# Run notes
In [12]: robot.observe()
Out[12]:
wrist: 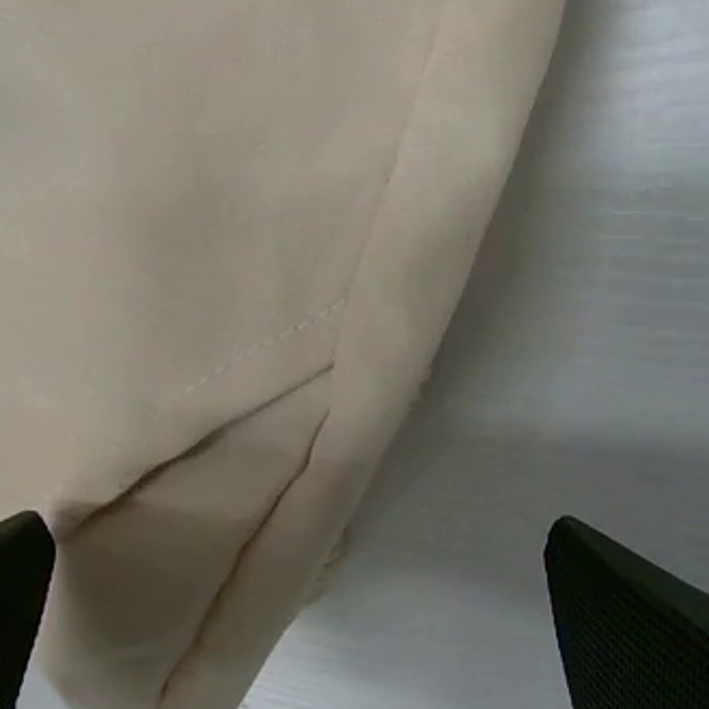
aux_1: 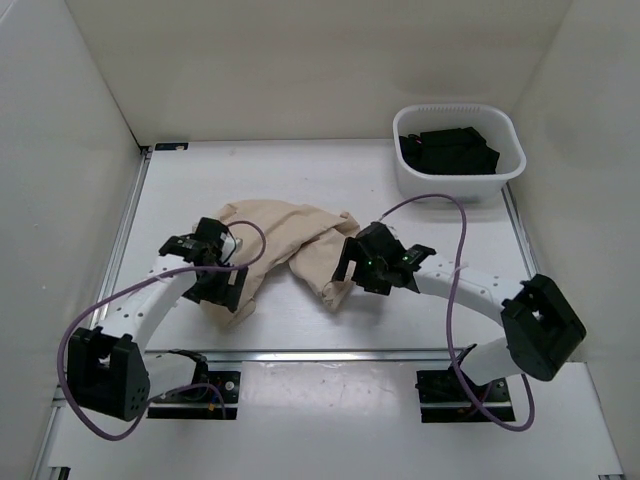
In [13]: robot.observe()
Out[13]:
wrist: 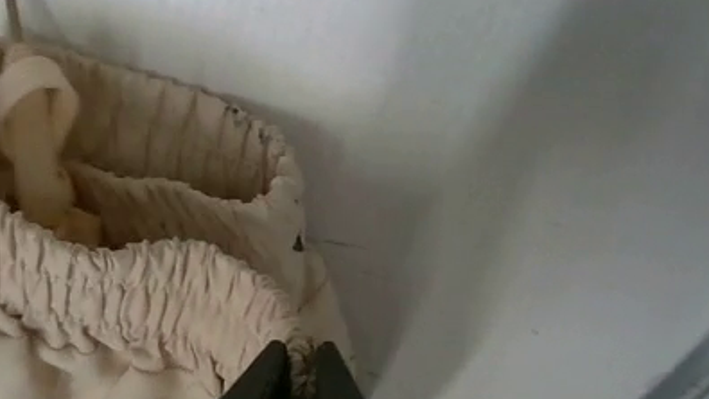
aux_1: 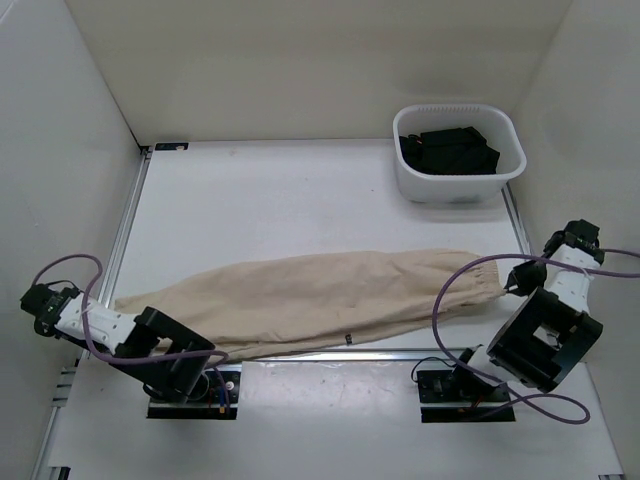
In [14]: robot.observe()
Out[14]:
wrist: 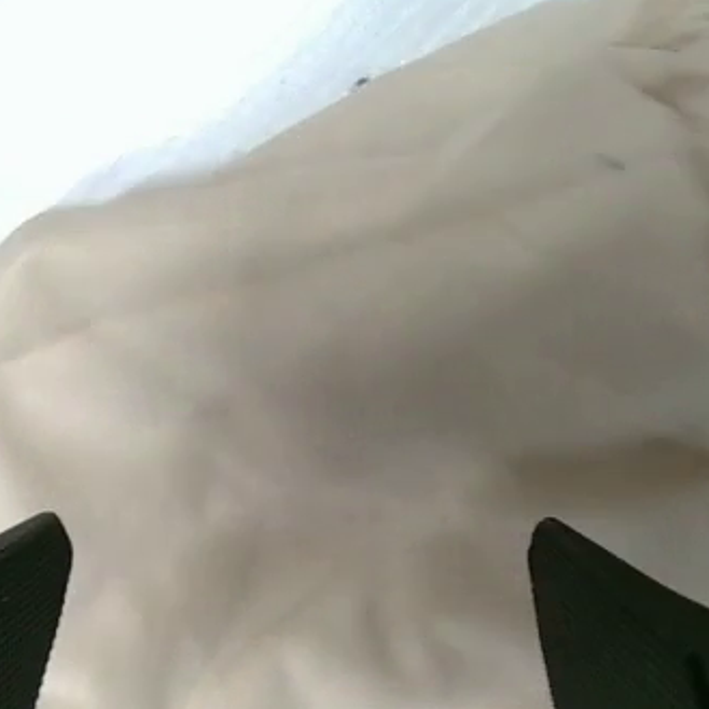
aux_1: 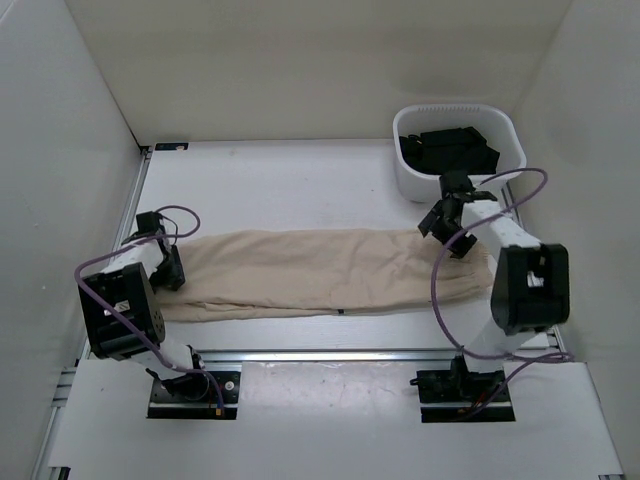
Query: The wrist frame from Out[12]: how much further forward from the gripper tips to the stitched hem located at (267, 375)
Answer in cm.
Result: 2.9
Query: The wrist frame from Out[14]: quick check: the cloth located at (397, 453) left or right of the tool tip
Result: right
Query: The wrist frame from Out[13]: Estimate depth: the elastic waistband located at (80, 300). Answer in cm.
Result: 17.5
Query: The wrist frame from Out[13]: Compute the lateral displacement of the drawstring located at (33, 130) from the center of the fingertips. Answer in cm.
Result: left by 6.9
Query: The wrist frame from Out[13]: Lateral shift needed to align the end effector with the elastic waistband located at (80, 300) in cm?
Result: left by 5.6
